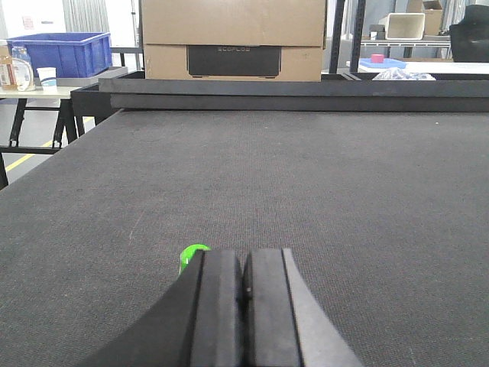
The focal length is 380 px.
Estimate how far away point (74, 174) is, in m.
0.59
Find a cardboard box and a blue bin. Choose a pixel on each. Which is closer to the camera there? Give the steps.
Cardboard box: pixel (233, 37), depth ~ 98.1 cm
Blue bin: pixel (56, 52), depth ~ 165.3 cm
Compare the depths: 98.1 < 165.3
Closer: cardboard box
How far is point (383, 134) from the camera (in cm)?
79.5
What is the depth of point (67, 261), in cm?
38.3
